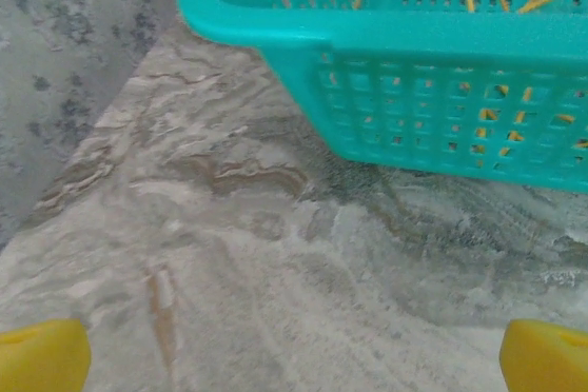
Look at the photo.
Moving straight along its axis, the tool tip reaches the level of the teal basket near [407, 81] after 0.063m.
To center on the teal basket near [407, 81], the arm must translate right.
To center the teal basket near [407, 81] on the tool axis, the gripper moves 0.035m to the right and 0.046m up.
